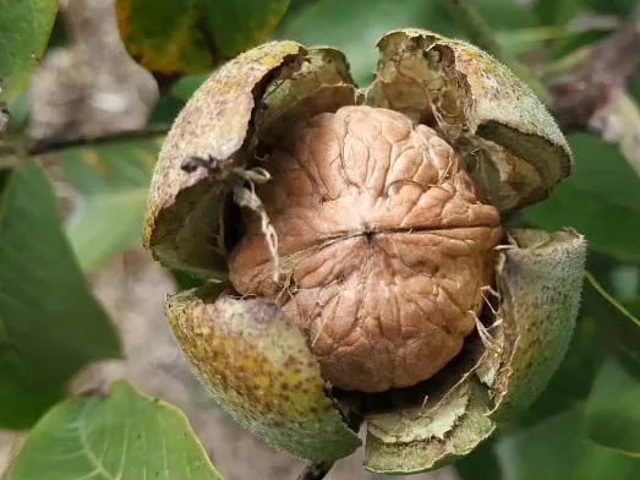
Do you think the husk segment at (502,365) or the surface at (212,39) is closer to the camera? The husk segment at (502,365).
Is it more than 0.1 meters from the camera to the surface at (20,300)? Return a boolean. True
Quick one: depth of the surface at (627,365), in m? 0.207 meters.
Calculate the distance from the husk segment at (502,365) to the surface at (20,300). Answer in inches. 4.2 inches.
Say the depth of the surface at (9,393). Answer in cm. 23.5 centimeters.
